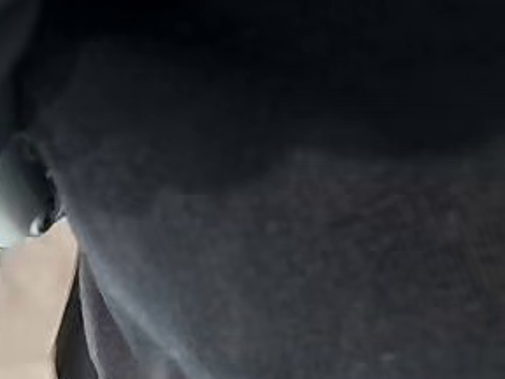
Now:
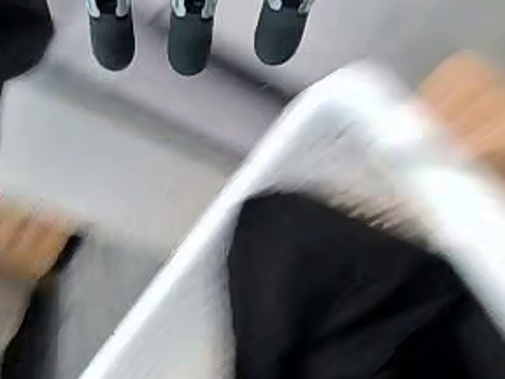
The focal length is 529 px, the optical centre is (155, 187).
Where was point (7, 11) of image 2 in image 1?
on the gripper
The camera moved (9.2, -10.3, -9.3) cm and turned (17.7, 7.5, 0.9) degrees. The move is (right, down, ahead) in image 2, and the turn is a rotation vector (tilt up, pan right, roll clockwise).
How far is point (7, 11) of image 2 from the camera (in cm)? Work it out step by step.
Match in image 1: it moves with the camera, so can't triangulate
Depth by eye ~ 6.6 cm
